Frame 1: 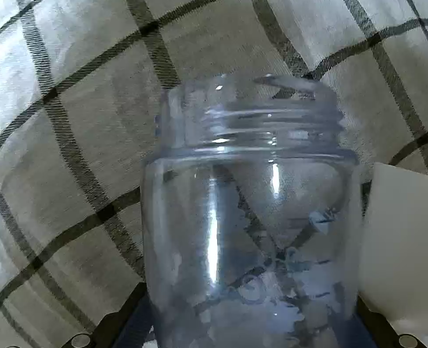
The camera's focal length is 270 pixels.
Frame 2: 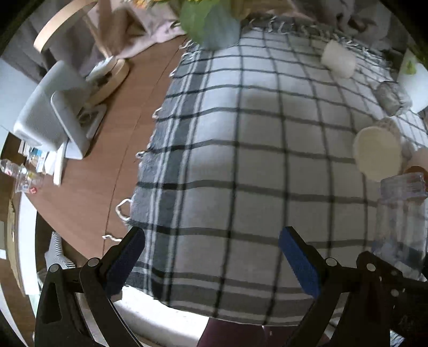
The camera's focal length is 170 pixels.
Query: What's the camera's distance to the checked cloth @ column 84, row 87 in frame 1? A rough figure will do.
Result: About 11cm.
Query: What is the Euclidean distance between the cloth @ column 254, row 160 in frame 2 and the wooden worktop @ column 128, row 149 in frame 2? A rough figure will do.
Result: About 19cm.
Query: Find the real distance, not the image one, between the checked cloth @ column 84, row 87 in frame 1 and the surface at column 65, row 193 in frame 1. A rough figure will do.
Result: About 5cm.
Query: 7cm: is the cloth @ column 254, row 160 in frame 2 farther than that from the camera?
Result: Yes.
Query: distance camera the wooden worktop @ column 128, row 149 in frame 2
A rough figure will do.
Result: About 24cm.
